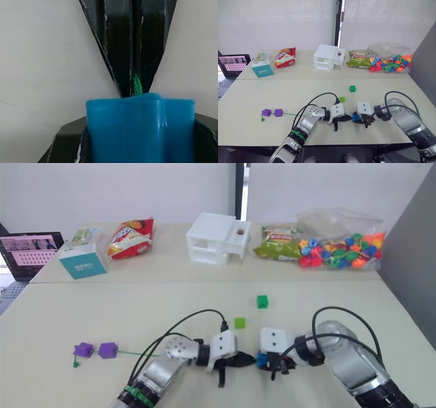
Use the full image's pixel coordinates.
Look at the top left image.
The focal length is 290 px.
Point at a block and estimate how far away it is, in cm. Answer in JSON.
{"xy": [141, 150], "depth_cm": 7.7}
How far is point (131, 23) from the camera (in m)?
0.083
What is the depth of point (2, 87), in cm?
9.9
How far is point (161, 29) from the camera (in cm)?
8.3
